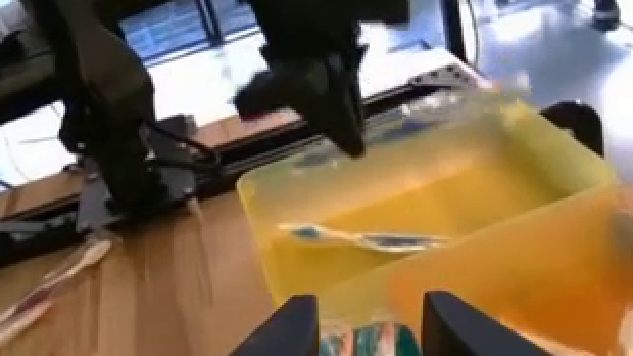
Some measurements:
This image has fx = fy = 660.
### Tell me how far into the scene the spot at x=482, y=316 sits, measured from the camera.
About 9.4 centimeters from the camera.

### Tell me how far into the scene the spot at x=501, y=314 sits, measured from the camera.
About 45.1 centimeters from the camera.

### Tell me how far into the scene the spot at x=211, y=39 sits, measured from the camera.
About 366.7 centimeters from the camera.

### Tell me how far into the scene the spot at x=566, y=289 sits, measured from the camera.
About 45.5 centimeters from the camera.

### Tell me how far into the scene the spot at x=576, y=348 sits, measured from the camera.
About 41.2 centimeters from the camera.

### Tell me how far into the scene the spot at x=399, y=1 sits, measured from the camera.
About 43.4 centimeters from the camera.

